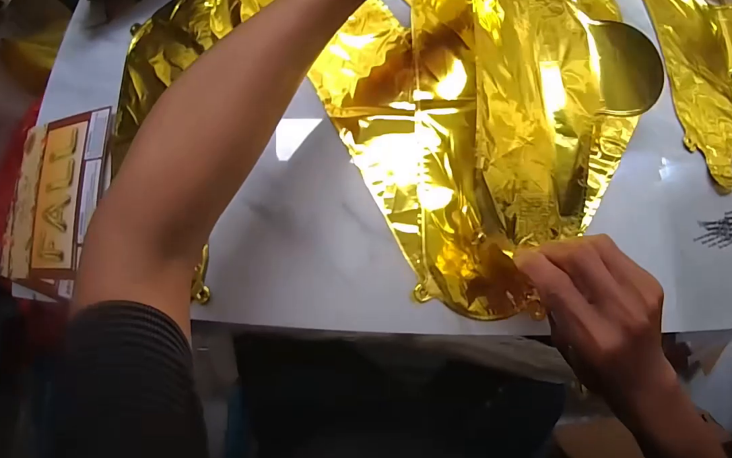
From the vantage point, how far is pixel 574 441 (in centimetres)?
63.9

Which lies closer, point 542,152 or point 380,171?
point 542,152

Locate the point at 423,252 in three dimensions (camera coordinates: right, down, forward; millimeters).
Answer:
(49, 20, 351)

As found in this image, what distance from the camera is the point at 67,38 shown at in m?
0.433

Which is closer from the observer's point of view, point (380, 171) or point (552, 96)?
point (552, 96)

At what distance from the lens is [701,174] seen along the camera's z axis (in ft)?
1.109

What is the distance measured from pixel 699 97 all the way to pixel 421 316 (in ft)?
1.360

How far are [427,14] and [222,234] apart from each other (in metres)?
0.299

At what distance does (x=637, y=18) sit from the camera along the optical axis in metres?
0.387

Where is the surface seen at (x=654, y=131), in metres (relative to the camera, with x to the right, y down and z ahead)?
(0.300, -0.109, 0.351)

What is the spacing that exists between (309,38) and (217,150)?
0.099 metres

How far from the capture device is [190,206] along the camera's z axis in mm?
216

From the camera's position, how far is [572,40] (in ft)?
1.032

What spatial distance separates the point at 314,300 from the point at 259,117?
168mm

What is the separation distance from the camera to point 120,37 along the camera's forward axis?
0.417 metres

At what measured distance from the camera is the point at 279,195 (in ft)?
1.210

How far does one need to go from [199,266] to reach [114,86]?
25.1 centimetres

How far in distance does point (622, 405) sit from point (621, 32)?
1.021 feet

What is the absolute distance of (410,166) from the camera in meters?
0.362

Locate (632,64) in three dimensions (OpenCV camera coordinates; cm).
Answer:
(23.4, -15.2, 29.3)
